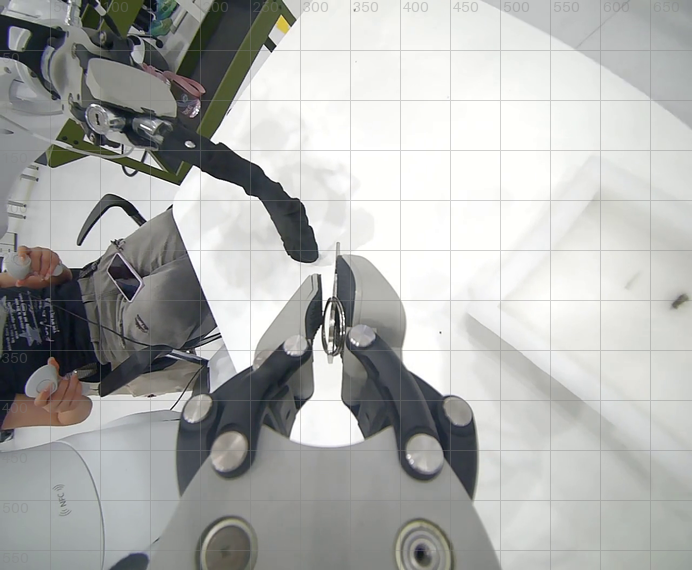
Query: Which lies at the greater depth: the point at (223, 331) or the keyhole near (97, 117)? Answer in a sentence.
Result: Given the point at (223, 331) and the keyhole near (97, 117), the farther one from the lens is the point at (223, 331).
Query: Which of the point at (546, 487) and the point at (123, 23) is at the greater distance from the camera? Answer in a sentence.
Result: Of the point at (546, 487) and the point at (123, 23), the one sitting further away is the point at (123, 23).
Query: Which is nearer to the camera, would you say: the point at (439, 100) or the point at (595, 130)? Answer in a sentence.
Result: Between the point at (439, 100) and the point at (595, 130), the lens is nearest to the point at (595, 130).
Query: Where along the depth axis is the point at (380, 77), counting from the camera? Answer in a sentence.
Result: The estimated depth of the point at (380, 77) from the camera is 33.9 cm.
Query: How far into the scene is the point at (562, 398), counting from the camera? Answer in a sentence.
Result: In camera coordinates, the point at (562, 398) has a depth of 22.0 cm.
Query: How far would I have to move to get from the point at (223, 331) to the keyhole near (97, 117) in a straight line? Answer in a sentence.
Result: The distance from the point at (223, 331) to the keyhole near (97, 117) is 35.9 cm.
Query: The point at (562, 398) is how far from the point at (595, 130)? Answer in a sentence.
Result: A string stretched from the point at (595, 130) to the point at (562, 398) would measure 25.3 cm.
